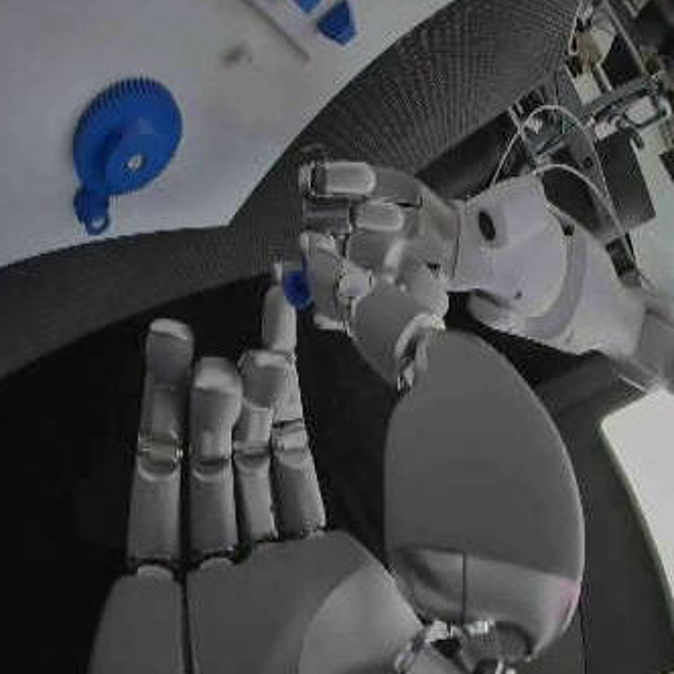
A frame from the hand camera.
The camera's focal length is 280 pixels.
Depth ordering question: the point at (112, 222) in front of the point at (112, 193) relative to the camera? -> no
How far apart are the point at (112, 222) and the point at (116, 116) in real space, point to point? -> around 8.7 cm
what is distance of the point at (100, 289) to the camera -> around 19.7 cm
